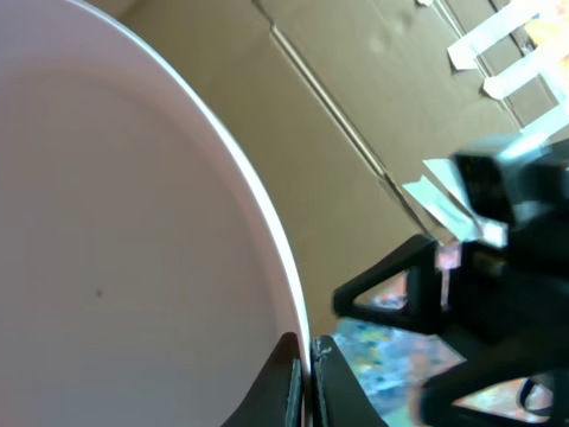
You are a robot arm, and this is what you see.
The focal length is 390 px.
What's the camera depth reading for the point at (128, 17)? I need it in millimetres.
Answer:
763 millimeters
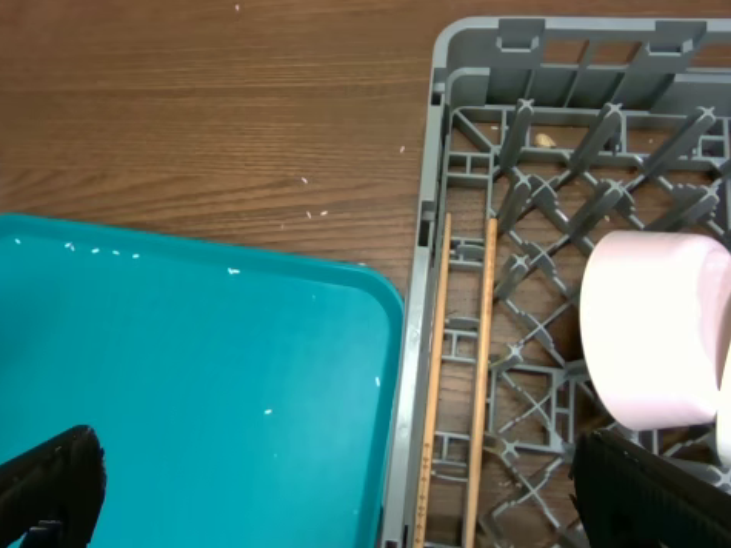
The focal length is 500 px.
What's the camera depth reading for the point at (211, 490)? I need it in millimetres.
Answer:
365 millimeters
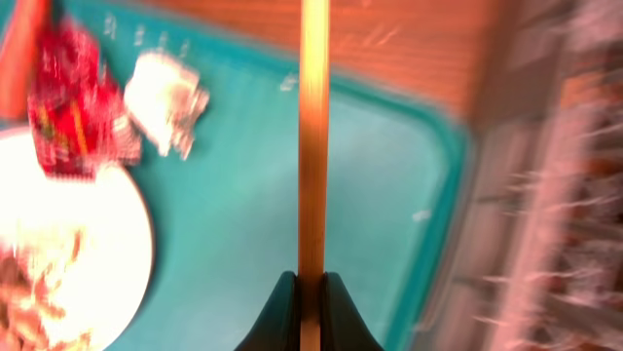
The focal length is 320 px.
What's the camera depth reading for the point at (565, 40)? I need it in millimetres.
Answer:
161 millimeters
